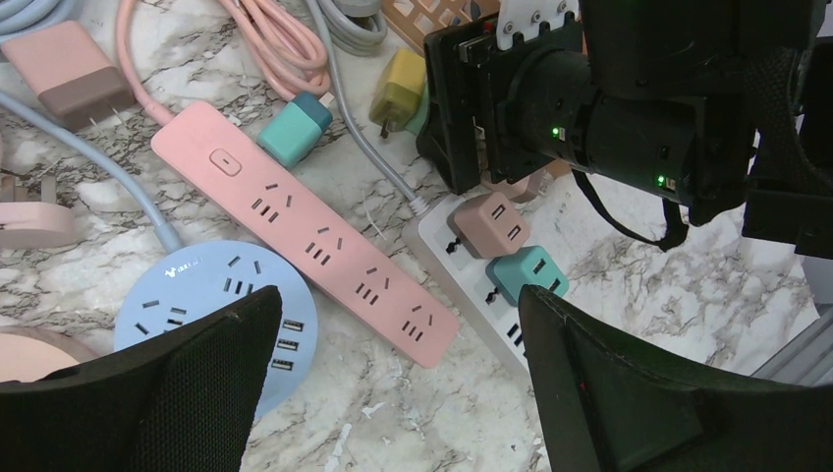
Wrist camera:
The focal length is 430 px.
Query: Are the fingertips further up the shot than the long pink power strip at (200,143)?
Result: no
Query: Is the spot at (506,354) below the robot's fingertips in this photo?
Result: yes
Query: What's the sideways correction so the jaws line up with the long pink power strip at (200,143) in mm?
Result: left: 123
